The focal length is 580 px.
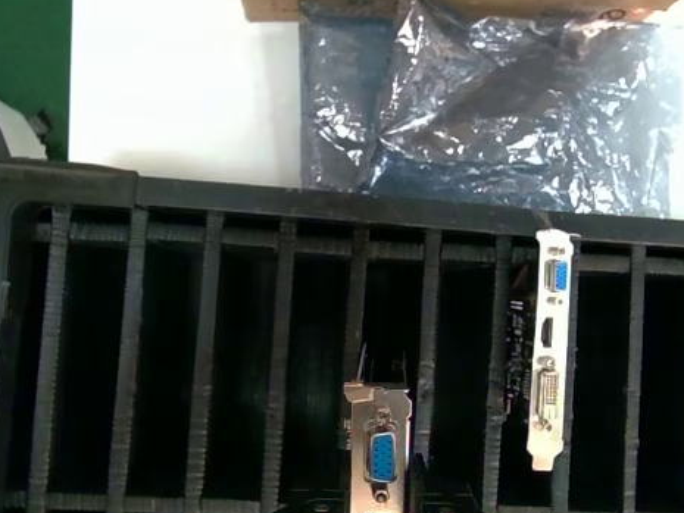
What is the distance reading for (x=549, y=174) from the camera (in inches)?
16.12

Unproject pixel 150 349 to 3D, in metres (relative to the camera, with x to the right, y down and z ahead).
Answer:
(-0.104, 0.050, 0.315)

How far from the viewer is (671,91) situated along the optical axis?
0.458 m

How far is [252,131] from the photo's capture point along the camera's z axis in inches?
17.26

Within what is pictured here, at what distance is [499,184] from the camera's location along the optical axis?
40.1 cm

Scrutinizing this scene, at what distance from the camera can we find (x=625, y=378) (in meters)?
0.315

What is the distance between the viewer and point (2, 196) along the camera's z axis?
10.58 inches

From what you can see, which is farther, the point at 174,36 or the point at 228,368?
the point at 174,36

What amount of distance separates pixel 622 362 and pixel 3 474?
32.7cm

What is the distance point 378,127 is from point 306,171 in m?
0.069

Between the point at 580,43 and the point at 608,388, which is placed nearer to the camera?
the point at 608,388

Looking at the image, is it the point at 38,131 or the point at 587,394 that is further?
the point at 38,131

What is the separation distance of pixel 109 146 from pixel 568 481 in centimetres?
38.0

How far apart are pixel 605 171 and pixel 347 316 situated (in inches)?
9.72

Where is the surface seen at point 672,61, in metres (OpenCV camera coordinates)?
(0.269, -0.159, 0.462)

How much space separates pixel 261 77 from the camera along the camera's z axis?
17.35 inches

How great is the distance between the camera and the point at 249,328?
16.33 inches

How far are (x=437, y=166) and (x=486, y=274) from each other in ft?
0.321

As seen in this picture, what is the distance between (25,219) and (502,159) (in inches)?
11.61

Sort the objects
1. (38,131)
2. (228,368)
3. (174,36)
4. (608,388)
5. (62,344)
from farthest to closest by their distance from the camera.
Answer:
1. (38,131)
2. (174,36)
3. (228,368)
4. (608,388)
5. (62,344)

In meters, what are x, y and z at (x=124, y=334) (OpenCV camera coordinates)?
(-0.111, 0.040, 0.294)

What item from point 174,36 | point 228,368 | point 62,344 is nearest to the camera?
point 62,344

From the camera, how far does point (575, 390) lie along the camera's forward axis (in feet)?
1.152
